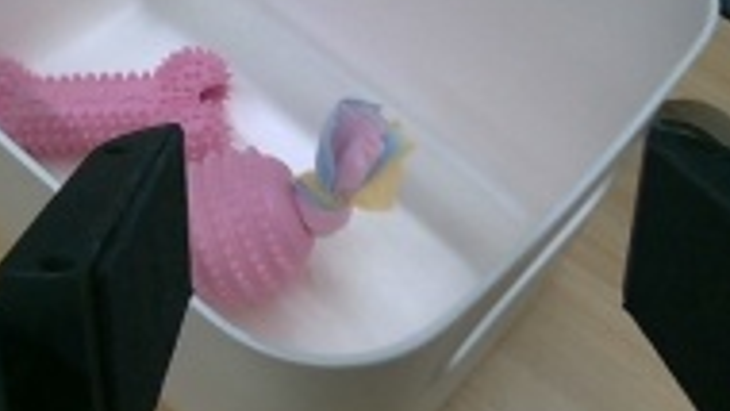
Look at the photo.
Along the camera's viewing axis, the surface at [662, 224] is 9.4 centimetres out.
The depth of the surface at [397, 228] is 34.8 centimetres.
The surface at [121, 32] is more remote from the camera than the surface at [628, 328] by 5.9 centimetres.
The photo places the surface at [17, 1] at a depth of 35.8 centimetres.
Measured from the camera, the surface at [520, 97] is 32.4 centimetres away.
